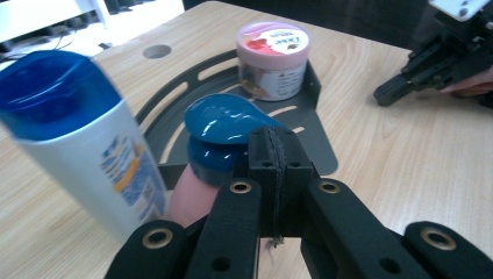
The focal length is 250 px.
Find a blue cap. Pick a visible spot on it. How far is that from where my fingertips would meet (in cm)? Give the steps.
Where the fingertips would meet: at (268, 156), depth: about 11.4 cm
Blue cap: at (58, 93), depth: about 10.2 cm
Ahead = object depth - fingertip depth = 10.2 - 11.4 = -1.2 cm
Right of the fingertips: about -8.6 cm
Down from the fingertips: about -2.6 cm
Total distance = sqrt(ahead^2 + right^2 + down^2) = sqrt((-1.2)^2 + (-8.6)^2 + (-2.6)^2) = 9.1 cm
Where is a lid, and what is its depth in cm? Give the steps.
Position in the image: (272, 43)
Edge pixels: (237, 45), (308, 45)
Apparent size = 308 - 237 = 71 px
True size: about 8.7 cm
Depth = focal length * true size / apparent size = 250 * 8.7 / 71 = 30.6 cm
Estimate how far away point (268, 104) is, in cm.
34.4
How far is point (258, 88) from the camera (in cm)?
33.3
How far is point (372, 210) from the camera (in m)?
0.239
